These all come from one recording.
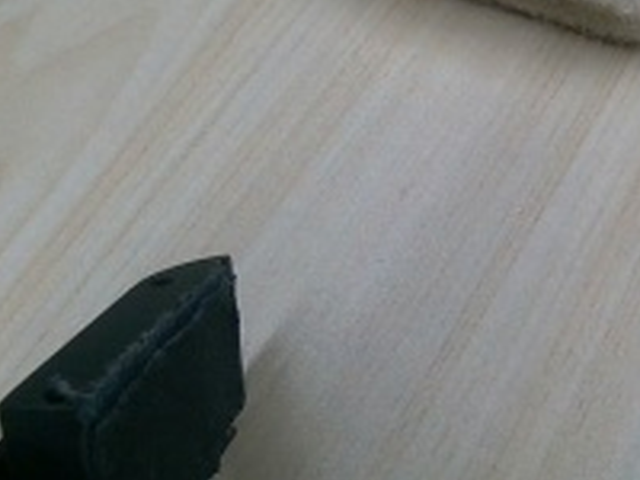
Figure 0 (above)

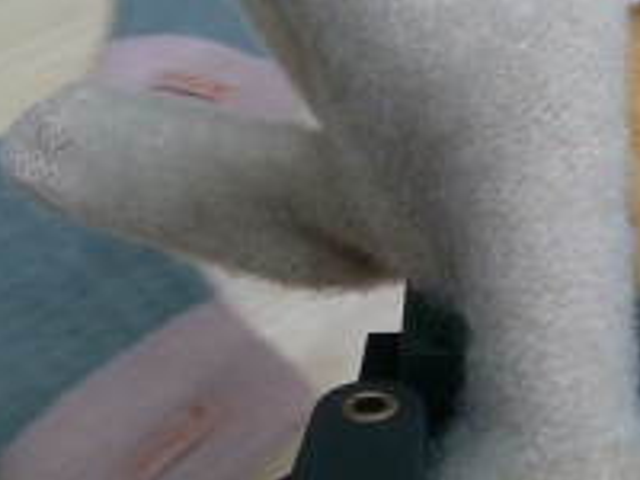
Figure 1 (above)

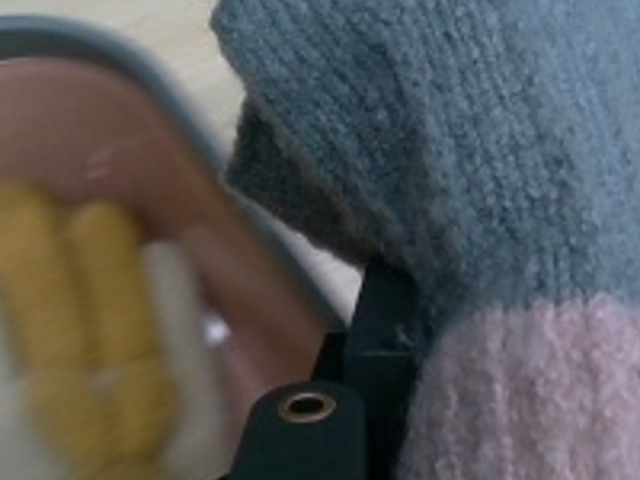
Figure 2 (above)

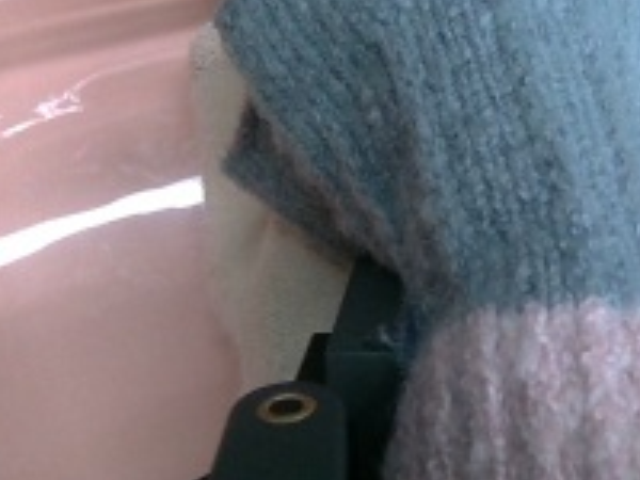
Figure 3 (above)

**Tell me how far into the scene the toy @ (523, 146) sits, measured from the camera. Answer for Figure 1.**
0.075 m

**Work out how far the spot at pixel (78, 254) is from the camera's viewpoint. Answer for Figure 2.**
0.234 m

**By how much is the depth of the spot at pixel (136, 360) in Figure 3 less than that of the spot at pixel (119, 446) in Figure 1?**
0.066 m

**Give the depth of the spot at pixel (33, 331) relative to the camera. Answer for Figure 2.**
0.227 m

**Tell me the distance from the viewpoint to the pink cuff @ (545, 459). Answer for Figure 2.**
0.063 m

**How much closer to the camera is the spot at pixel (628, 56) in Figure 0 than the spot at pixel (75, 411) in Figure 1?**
0.108 m

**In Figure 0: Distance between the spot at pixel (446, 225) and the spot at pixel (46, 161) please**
0.071 m

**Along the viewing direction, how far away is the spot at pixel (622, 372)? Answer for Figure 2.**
0.067 m

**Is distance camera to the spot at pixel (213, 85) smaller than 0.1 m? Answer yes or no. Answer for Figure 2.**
no

